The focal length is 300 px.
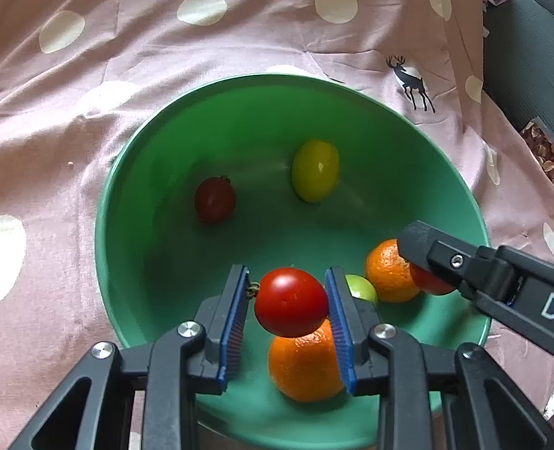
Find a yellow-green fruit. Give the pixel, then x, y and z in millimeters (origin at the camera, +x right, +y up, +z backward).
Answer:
[315, 170], at (27, 38, -203)

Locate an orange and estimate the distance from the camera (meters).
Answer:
(306, 362), 0.128 meters

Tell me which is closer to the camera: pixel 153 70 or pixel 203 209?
pixel 203 209

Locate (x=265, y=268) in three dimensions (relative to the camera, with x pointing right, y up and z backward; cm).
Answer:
(-0.7, -2.9, -19.0)

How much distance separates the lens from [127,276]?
0.111 meters

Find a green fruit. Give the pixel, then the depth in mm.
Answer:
(361, 288), 151 mm

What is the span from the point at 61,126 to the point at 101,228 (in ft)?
0.477

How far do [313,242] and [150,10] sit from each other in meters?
0.357

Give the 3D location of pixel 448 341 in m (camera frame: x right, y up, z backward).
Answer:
(0.093, -0.066, -0.133)

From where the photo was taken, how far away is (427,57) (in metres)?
0.368

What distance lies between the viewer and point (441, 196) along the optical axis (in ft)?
0.583

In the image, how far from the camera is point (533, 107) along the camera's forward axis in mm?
364

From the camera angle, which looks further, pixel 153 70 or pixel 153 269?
pixel 153 70

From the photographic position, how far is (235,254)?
190 millimetres

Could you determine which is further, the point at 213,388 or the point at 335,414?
the point at 335,414

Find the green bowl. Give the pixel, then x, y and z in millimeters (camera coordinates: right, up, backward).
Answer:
(121, 194), at (-68, 12, -115)

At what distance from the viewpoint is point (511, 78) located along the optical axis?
0.388m

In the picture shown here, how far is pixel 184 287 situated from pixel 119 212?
70 mm

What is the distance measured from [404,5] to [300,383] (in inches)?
19.46

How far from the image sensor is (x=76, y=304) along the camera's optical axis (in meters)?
0.134

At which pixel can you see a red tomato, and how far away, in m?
[291,301], 0.101 m

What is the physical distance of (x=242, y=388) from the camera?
13.9 centimetres

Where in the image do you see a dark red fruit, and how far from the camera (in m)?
[215, 199], 0.183 m
